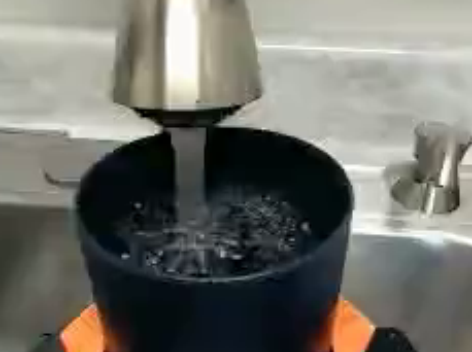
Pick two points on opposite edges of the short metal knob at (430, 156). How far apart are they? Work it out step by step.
Real size ≈ 7.0 cm
Opposite edges: (418, 211), (438, 123)
Size in the image = √((438 − 418)² + (211 − 123)²) = 90 px
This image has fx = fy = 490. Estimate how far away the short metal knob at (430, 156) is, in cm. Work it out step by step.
Depth = focal length × real size / size in the image = 490 × 7.0 / 90 = 38.1 cm
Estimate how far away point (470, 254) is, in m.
0.360
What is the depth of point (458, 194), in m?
0.388
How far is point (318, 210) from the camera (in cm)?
14.0
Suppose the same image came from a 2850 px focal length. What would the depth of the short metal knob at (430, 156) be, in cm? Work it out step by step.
Depth = focal length × real size / size in the image = 2850 × 7.0 / 90 = 221.7 cm
